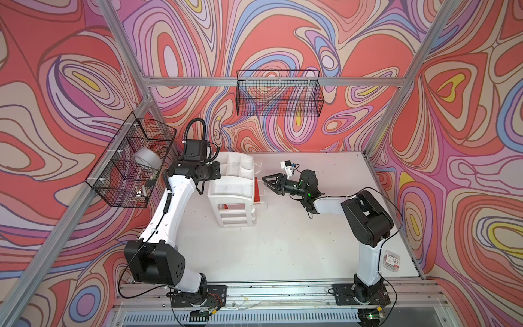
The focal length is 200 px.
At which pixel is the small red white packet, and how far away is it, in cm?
(391, 260), 81.1 cm
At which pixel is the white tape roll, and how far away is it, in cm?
(146, 157), 74.9 cm
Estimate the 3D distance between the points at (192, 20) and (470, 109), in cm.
101.7
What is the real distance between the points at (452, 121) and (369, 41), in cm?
43.7
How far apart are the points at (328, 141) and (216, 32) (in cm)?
81.1
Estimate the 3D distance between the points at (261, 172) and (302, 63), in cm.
52.1
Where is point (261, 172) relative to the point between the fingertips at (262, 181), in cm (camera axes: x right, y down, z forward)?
-0.4, -3.8, 8.4
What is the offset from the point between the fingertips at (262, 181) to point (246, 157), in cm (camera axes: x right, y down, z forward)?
-7.0, -10.6, 2.1
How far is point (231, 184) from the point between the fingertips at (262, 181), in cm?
13.5
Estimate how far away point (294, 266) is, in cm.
82.5
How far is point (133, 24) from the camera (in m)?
0.755
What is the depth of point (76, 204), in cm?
58.2
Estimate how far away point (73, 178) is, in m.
0.586
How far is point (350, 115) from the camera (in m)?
1.080
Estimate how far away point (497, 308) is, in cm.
57.5
